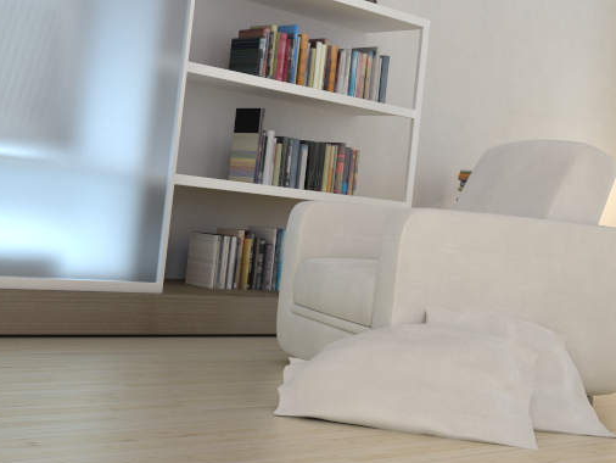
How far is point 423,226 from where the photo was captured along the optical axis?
304 centimetres

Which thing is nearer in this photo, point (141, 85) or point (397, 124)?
point (141, 85)

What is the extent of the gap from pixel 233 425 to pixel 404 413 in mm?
438

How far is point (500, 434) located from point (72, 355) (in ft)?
4.81

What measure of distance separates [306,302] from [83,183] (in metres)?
0.95

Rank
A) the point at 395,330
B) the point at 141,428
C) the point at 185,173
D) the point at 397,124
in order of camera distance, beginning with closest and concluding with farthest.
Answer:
the point at 141,428 → the point at 395,330 → the point at 185,173 → the point at 397,124

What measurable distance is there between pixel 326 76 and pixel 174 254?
109cm

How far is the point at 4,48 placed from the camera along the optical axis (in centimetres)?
368

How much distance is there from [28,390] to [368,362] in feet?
2.87

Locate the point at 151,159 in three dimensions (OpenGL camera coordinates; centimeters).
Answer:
(-59, 27, -410)

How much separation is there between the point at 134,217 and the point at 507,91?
3208mm

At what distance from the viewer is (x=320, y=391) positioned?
2.82m

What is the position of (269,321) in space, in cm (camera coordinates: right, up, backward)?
(-16, -37, -451)

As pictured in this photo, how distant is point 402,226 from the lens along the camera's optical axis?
3.04 meters

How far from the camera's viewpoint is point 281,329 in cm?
380

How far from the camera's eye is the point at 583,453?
2685 mm

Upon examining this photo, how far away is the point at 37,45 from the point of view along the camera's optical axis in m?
3.75

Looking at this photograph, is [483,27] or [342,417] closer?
[342,417]

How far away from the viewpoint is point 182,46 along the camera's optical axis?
13.6 feet

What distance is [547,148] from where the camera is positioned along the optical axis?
357 centimetres

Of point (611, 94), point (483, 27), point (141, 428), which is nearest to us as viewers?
point (141, 428)

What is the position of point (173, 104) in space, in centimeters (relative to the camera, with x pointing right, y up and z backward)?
(-51, 49, -414)

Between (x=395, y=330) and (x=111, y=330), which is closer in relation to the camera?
(x=395, y=330)
